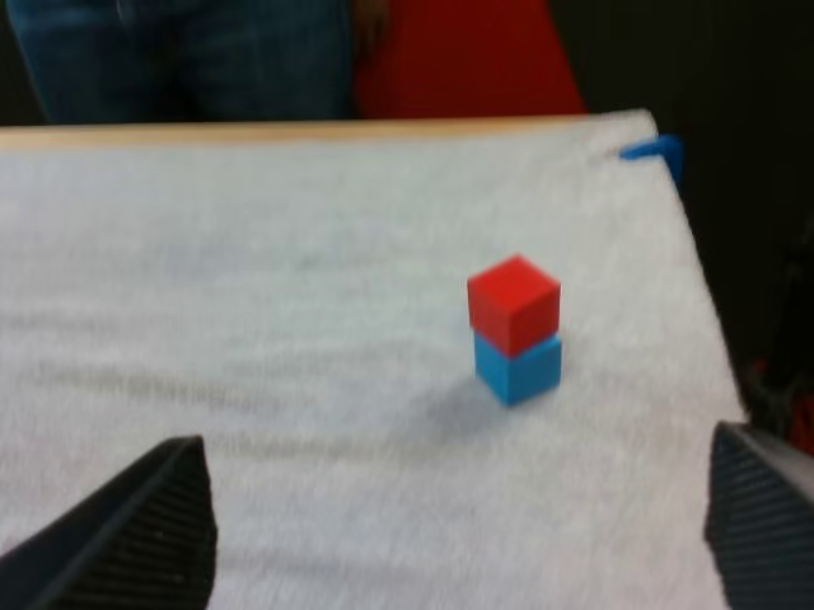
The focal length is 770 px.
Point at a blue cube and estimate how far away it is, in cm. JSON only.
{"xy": [519, 370], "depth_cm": 45.7}
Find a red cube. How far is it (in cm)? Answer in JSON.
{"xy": [511, 303], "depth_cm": 43.4}
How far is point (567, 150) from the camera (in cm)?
70.1
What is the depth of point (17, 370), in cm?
52.4
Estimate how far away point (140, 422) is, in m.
0.48
